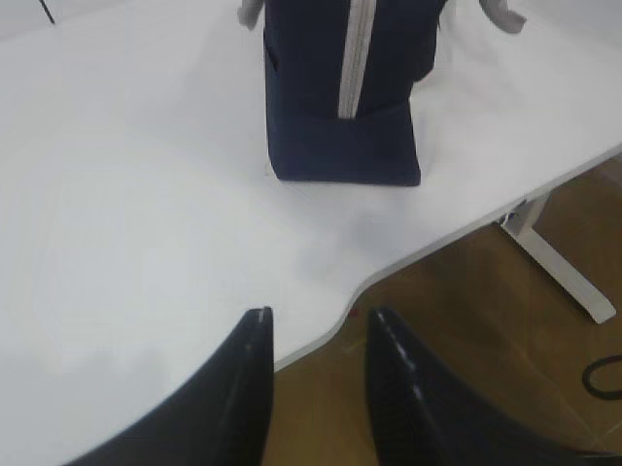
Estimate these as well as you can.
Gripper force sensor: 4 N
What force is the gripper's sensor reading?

4 N

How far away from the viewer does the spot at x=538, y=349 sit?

It's 1038 millimeters away.

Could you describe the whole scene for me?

A white table with a curved notch in its edge fills much of the view, and a dark navy item with a pale stripe rests on it near the top. Below the table there is a brown floor, with a pale table leg and a loop of dark cable on the right. Two dark gripper fingers reach in from the bottom.

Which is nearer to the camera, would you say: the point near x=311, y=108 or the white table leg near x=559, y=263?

Going with the point near x=311, y=108.

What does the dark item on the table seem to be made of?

It seems to be made of fabric.

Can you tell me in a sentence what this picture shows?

A dark navy item with a pale stripe down its middle lies on a white tabletop, seen from above a gripper's two dark fingers.

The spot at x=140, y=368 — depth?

It's roughly 360 millimeters from the lens.

